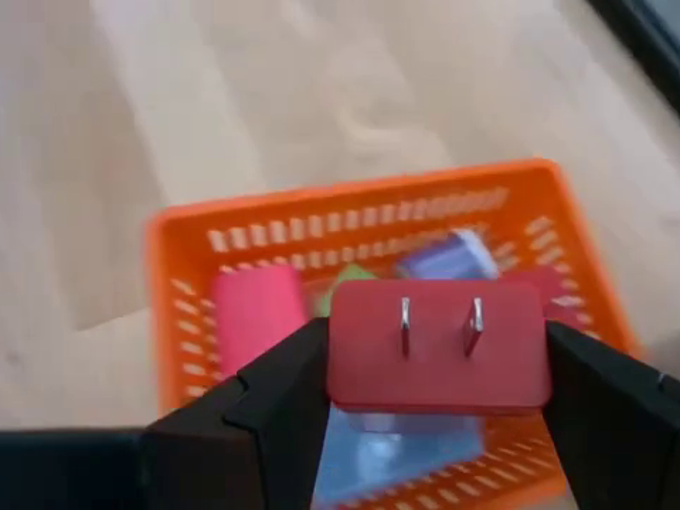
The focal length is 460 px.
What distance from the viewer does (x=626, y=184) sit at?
0.241 m

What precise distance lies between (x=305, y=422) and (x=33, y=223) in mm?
177

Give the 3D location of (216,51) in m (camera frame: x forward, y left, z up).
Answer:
(0.245, 0.064, 0.106)

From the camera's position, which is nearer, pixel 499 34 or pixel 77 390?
pixel 77 390

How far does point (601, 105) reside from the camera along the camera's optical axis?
0.854 feet

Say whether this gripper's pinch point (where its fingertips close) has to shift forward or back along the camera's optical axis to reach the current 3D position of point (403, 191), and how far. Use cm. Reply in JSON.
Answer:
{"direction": "forward", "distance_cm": 6.1}

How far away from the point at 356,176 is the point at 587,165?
0.431 ft

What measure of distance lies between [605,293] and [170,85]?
218 mm

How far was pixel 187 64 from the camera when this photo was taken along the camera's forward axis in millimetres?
240

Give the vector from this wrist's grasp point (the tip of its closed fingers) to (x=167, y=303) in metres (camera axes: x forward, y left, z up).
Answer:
(0.039, 0.074, 0.004)

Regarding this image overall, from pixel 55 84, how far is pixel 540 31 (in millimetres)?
271

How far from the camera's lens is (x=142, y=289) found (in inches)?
7.74

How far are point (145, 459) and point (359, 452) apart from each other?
0.108m

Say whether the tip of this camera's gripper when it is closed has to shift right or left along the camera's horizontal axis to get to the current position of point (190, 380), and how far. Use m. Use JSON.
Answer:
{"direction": "left", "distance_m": 0.066}

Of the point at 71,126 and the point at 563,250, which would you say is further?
the point at 71,126

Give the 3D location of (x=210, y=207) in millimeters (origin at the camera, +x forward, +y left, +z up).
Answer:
(159, 43, 16)

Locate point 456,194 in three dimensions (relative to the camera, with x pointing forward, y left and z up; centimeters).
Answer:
(17.5, -4.6, 2.3)

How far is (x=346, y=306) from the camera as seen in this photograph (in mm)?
97

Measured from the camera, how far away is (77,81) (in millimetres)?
230

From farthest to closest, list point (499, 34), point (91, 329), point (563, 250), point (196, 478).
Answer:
1. point (499, 34)
2. point (91, 329)
3. point (563, 250)
4. point (196, 478)

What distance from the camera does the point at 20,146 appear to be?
0.215m

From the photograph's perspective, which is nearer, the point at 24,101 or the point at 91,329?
the point at 91,329

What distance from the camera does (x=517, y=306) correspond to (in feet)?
0.305

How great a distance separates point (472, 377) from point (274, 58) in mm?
213

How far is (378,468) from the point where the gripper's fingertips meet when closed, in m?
0.053

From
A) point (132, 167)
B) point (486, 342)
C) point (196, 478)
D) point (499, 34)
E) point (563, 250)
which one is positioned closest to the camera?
point (196, 478)

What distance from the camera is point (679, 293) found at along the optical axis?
0.717 ft
